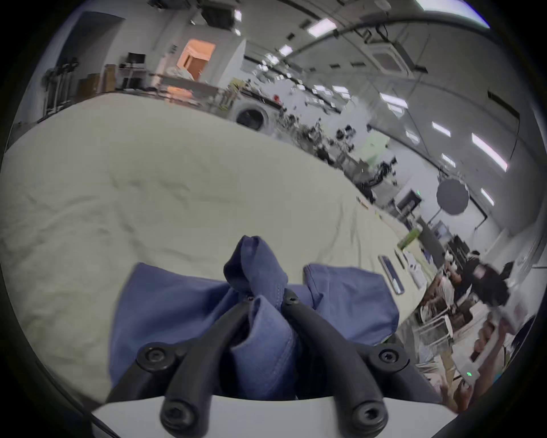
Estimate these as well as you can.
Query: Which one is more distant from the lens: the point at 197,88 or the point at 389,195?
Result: point at 389,195
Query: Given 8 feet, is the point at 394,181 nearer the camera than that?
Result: nope
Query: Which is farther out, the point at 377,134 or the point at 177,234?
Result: point at 377,134
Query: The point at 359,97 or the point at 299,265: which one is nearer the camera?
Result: point at 299,265
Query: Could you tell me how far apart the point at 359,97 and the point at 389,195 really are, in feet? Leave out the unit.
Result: 15.4
